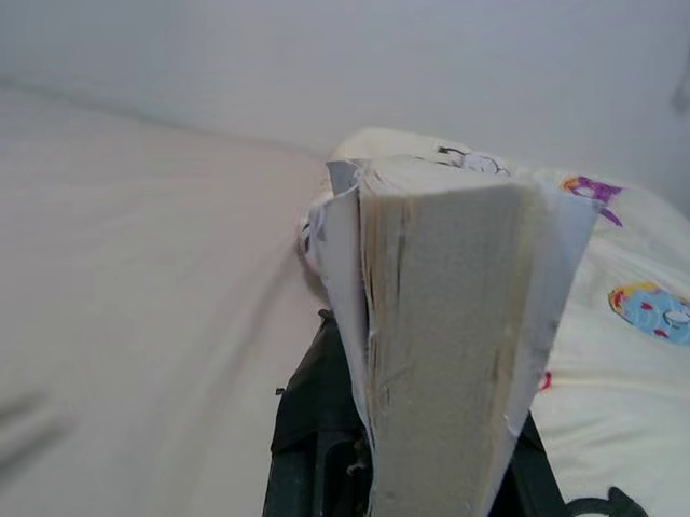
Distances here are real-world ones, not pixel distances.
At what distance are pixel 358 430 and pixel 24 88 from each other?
121.5 centimetres

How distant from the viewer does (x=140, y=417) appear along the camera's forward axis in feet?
1.033

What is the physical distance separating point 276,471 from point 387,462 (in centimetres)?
1.6

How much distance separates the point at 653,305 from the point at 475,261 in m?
0.534

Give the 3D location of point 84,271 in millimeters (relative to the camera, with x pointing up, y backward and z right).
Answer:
(-18, -442, -265)

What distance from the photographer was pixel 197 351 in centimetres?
37.8

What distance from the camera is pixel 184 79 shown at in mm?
902

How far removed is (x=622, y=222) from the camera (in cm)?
68.1

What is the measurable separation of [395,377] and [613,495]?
0.228 metres

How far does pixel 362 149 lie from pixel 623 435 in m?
0.634

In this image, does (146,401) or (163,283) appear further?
(163,283)

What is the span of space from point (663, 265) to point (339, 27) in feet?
2.178

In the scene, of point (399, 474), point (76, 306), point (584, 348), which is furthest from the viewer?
point (76, 306)

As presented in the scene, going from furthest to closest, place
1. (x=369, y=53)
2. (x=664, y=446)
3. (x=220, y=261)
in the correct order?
(x=369, y=53) → (x=220, y=261) → (x=664, y=446)

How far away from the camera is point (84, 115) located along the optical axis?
2.847 feet

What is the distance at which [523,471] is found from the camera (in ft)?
0.213

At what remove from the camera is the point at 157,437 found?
0.305 m

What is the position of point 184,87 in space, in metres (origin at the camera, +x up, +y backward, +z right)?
(0.348, -0.910, -0.336)

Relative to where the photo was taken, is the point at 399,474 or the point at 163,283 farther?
the point at 163,283

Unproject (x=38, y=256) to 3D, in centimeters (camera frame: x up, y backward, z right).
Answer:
(-0.2, -45.3, -32.0)

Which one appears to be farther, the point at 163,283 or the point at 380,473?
the point at 163,283

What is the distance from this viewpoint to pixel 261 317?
430 mm

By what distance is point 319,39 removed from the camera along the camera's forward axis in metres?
0.829
